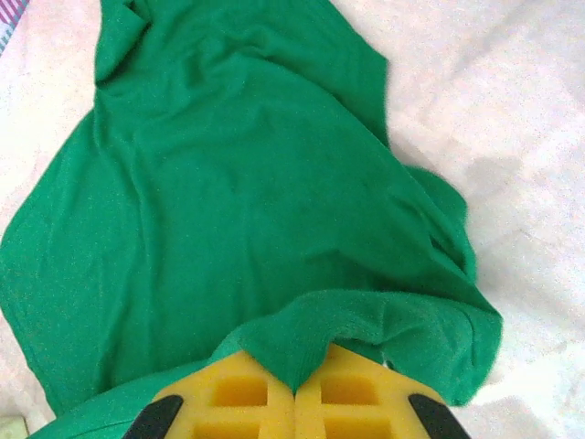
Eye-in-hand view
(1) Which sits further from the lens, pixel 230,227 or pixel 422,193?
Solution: pixel 230,227
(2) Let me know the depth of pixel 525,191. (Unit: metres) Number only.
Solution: 0.199
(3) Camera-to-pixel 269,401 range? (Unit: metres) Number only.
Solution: 0.062
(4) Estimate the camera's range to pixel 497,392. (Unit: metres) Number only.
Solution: 0.216
